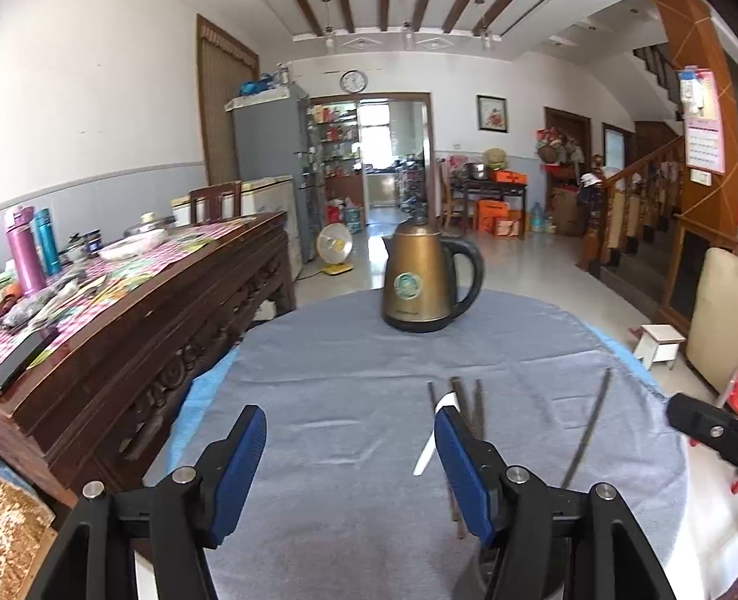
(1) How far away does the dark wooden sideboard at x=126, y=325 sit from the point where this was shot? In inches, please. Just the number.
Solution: 13.1
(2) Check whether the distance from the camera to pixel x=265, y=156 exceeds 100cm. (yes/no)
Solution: Yes
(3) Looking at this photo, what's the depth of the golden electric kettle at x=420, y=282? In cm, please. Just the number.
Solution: 63.0
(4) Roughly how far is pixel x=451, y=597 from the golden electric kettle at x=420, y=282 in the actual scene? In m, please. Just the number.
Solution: 0.529
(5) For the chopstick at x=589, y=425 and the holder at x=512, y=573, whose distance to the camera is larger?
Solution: chopstick
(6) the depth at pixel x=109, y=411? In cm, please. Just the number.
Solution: 28.5
